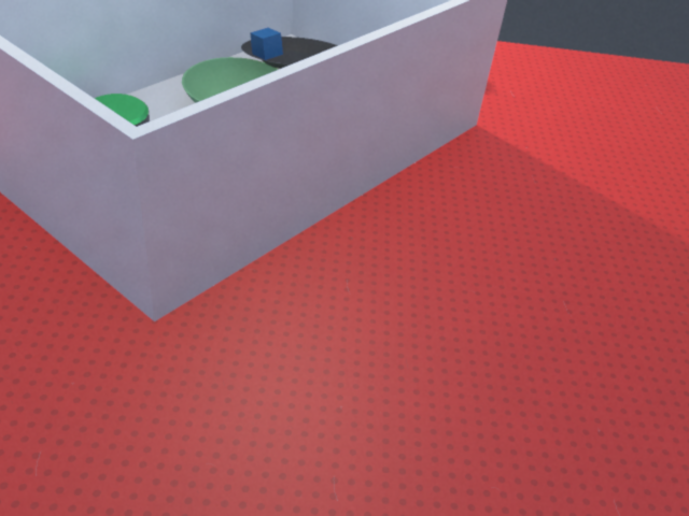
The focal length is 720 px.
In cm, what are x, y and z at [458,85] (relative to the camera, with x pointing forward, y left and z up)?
(99.5, -15.7, 23.9)

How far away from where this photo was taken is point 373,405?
694mm

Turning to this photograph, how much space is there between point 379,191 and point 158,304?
0.344 m

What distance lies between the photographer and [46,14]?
913 millimetres

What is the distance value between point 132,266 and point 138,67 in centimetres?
45.2

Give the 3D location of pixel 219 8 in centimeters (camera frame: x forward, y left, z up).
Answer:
(111.8, 19.2, 38.4)

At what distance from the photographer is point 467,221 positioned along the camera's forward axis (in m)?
0.923

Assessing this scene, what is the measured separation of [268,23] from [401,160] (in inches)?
16.01

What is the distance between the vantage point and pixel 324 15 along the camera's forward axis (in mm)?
1199

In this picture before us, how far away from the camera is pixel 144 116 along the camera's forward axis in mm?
970

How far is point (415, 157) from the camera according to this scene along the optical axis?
1006 mm

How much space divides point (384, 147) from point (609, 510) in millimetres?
504

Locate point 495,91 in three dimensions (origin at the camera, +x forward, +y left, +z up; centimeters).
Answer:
(119.3, -25.1, 27.6)

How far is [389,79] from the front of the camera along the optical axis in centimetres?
85.3

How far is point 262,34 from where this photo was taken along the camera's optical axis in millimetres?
1054

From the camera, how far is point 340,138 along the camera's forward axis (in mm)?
838

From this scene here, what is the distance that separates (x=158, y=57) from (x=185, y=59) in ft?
0.170
